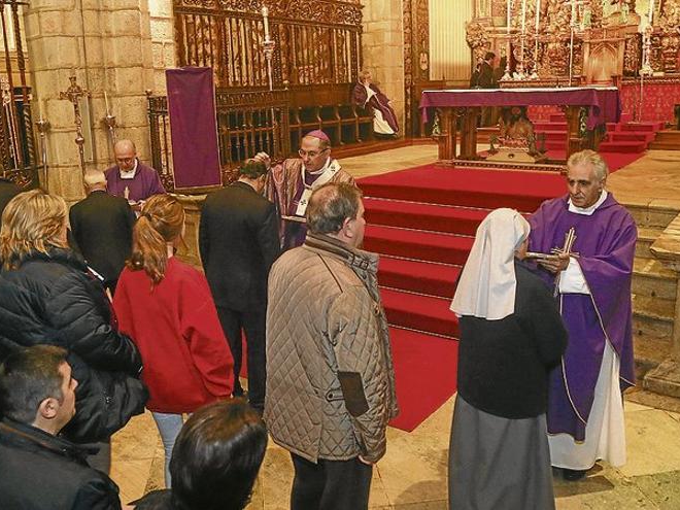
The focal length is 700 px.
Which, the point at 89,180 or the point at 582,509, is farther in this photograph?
the point at 89,180

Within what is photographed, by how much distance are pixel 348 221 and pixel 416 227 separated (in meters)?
4.56

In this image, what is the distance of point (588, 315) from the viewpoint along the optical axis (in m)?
3.72

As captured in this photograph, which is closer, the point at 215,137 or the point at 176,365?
the point at 176,365

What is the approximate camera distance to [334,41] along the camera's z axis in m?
12.8

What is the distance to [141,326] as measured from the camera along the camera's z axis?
295cm

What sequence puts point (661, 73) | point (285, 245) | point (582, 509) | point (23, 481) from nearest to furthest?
point (23, 481) < point (582, 509) < point (285, 245) < point (661, 73)

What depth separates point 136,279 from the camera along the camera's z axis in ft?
9.62

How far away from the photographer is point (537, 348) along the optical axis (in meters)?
2.82

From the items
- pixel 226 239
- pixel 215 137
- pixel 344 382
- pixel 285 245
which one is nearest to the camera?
pixel 344 382

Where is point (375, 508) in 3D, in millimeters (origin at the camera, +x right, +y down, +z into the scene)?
(179, 1289, 3560)

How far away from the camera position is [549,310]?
9.10 feet

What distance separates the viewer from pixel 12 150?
8774mm

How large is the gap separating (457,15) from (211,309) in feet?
43.2

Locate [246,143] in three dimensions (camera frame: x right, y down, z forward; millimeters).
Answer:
(-1212, -1445, 8990)

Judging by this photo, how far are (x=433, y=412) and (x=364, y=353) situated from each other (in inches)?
87.7

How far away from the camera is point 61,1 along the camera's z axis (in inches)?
296

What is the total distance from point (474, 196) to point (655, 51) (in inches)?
262

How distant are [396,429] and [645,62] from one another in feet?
31.8

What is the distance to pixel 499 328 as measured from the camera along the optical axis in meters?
2.77

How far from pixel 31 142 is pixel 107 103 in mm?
1140

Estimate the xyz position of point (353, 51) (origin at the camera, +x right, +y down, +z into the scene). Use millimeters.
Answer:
(258, -3871, 13259)
